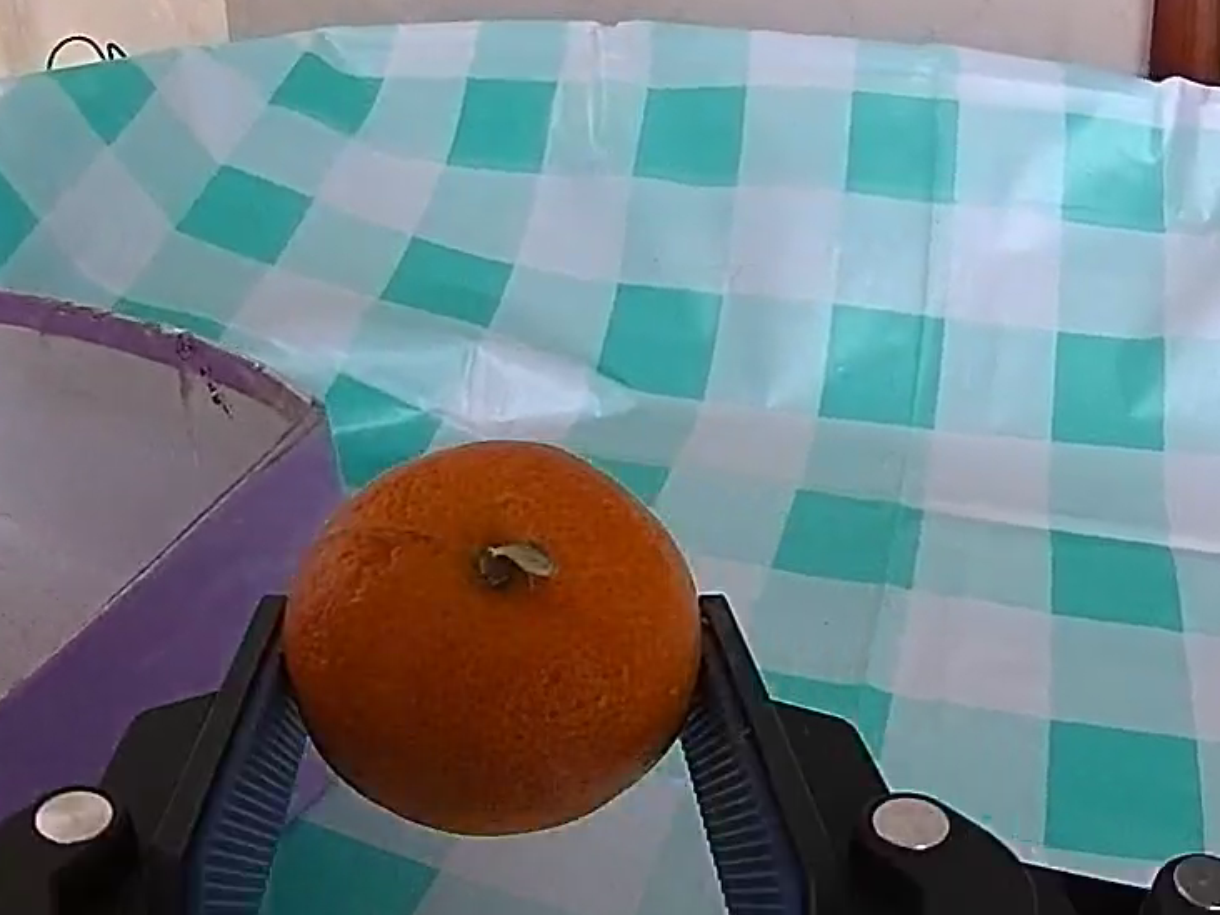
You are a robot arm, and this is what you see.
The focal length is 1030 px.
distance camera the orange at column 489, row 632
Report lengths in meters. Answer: Close to 0.096 meters.
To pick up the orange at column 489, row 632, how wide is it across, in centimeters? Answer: My estimate is 4.3 centimeters.
